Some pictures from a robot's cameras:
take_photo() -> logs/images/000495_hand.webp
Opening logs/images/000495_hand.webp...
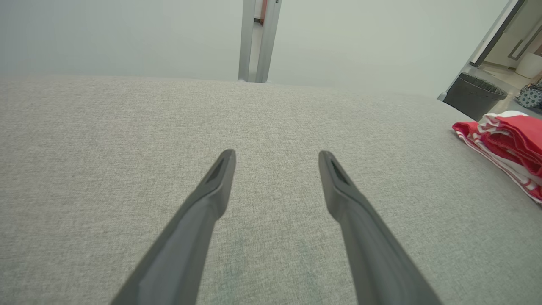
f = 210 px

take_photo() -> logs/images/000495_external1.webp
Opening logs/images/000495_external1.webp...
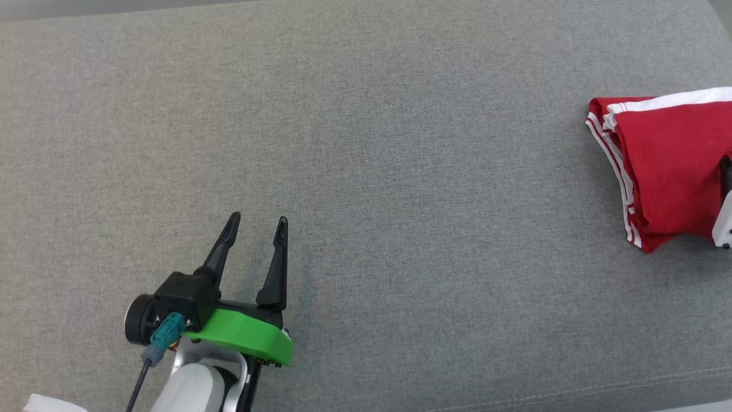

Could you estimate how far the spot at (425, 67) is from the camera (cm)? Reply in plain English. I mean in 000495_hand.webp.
The spot at (425, 67) appears at a camera distance of 84.1 centimetres.

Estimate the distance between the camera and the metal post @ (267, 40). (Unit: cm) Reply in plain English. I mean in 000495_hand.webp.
Measured from the camera, the metal post @ (267, 40) is 60.7 centimetres away.

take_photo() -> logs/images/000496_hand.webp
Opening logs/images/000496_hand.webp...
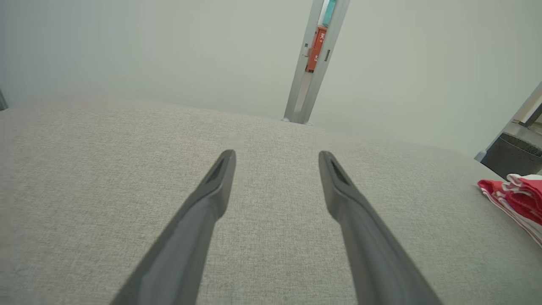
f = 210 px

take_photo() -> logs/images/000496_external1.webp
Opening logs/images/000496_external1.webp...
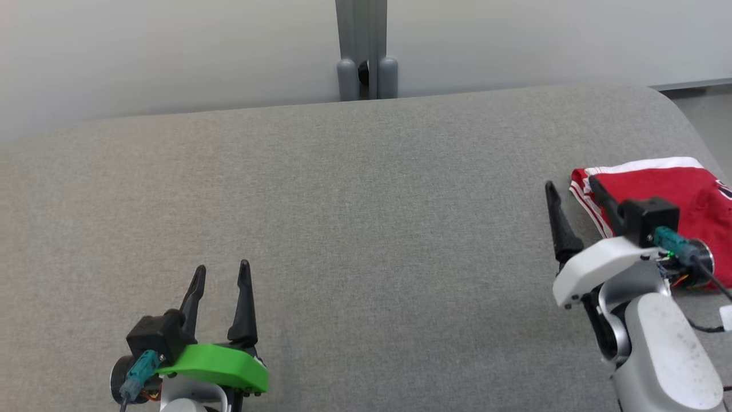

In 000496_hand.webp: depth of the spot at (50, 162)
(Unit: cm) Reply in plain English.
The distance between the camera and the spot at (50, 162) comes out to 23.0 centimetres.

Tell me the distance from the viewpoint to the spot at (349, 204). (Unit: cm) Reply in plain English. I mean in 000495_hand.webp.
The spot at (349, 204) is at a depth of 7.3 centimetres.

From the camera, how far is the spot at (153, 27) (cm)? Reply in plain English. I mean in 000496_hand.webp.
The camera depth at the spot at (153, 27) is 58.1 centimetres.

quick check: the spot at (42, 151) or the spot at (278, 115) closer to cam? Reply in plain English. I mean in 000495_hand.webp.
Of the spot at (42, 151) and the spot at (278, 115), the camera is closer to the spot at (42, 151).

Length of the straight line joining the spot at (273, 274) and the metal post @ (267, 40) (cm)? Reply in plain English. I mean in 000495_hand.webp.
Between the spot at (273, 274) and the metal post @ (267, 40), the distance is 61.8 centimetres.

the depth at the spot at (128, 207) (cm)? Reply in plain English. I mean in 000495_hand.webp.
The spot at (128, 207) is at a depth of 15.1 centimetres.

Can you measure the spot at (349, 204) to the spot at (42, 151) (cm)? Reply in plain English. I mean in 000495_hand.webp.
The spot at (349, 204) and the spot at (42, 151) are 25.3 centimetres apart.

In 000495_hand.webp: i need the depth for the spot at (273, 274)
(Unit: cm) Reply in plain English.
The spot at (273, 274) lies at roughly 13.7 centimetres from the camera.

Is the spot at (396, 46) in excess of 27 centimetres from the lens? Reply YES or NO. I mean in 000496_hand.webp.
YES.

